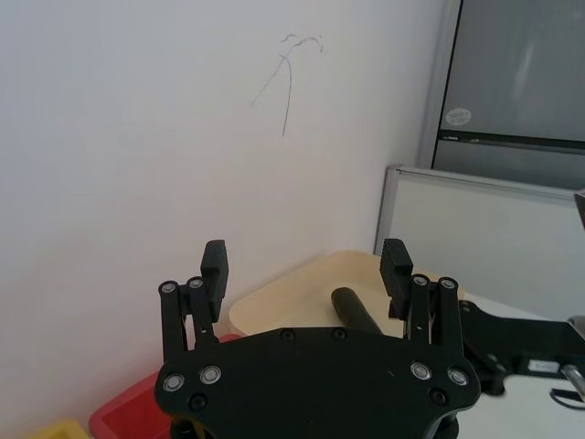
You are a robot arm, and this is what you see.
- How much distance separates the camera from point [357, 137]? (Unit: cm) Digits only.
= 74.6
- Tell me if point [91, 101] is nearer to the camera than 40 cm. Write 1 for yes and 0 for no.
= 1
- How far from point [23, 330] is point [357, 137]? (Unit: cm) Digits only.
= 63.4
